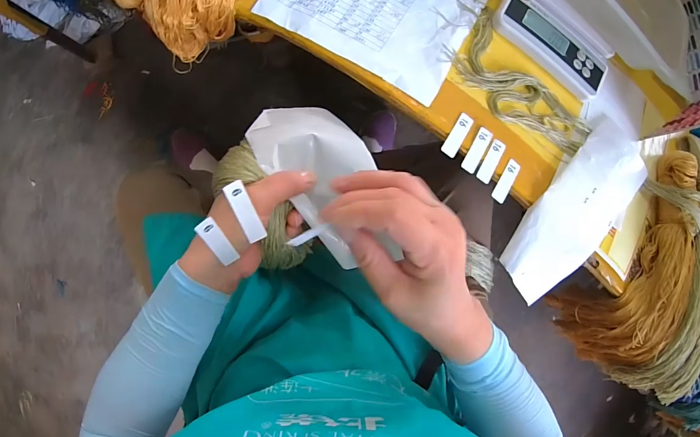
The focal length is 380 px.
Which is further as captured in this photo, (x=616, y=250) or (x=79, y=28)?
(x=79, y=28)

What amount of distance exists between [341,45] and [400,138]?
0.655 meters

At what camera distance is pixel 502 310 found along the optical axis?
1.077 meters

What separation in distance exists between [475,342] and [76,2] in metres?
0.597

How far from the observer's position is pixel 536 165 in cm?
37.8

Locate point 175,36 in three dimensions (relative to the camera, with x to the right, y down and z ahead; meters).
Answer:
(-0.181, -0.204, 0.346)

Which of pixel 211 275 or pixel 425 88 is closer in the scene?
pixel 211 275

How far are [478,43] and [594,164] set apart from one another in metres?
0.185

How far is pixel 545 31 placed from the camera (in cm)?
35.5

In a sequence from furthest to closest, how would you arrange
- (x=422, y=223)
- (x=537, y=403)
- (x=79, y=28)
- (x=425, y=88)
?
(x=79, y=28), (x=425, y=88), (x=537, y=403), (x=422, y=223)

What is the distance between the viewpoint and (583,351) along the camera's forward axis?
51.1 cm

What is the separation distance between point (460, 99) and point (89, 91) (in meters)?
1.090

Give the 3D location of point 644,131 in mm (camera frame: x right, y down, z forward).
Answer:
(410, -133, 399)

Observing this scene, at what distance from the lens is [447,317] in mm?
248

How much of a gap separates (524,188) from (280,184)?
0.253m

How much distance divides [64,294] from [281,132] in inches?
41.44

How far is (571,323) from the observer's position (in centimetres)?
52.2

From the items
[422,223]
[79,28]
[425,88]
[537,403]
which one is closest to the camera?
[422,223]

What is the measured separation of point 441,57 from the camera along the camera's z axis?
366 mm

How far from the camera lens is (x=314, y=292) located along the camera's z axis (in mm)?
527

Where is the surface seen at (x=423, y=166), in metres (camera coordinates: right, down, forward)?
(0.115, -0.082, 0.585)

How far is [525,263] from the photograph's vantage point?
0.380 m

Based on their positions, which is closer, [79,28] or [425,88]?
[425,88]
